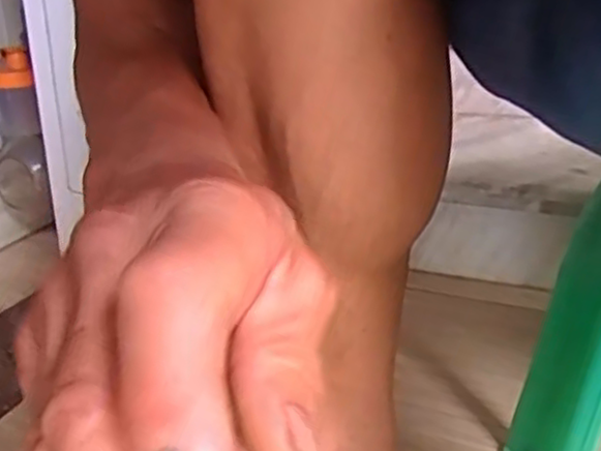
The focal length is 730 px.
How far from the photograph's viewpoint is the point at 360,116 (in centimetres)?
29.0

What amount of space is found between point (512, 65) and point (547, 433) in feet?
1.01

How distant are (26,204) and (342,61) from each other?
77.2cm

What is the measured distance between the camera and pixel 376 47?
0.28 meters

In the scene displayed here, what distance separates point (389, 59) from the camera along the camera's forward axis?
0.942 feet

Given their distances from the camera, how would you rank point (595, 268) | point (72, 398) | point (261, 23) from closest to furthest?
point (72, 398) < point (261, 23) < point (595, 268)

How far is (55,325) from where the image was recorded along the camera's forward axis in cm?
18.0

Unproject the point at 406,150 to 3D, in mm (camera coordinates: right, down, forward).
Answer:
(40, -29, 302)

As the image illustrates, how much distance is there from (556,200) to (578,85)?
1.465 feet

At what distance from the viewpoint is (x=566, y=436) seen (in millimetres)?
521

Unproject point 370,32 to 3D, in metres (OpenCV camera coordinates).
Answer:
(0.024, -0.070, 0.282)

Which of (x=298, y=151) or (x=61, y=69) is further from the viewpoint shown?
(x=61, y=69)

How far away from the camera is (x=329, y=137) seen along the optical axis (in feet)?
0.95

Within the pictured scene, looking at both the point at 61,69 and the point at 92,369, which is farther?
the point at 61,69

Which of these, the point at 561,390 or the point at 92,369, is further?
the point at 561,390

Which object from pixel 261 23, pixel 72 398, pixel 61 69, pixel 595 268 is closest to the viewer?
pixel 72 398

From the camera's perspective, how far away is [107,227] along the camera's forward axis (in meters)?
0.17

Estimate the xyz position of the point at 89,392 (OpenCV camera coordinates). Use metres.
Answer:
(-0.044, 0.034, 0.143)

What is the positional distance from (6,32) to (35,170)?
0.30 m

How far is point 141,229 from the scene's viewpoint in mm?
172

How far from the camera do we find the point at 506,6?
11.76 inches

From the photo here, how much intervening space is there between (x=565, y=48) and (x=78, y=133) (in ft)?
2.10
